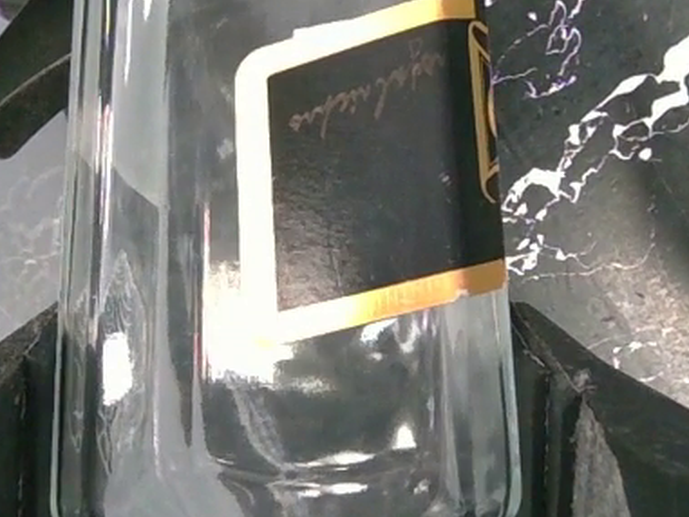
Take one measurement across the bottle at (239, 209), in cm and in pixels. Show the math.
Actual size ≈ 6.1 cm
Edge pixels: (67, 209), (498, 209)
Size in pixels = 498 − 67 = 431 px
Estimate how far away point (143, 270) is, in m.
0.11
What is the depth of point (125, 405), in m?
0.10
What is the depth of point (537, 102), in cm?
31.8
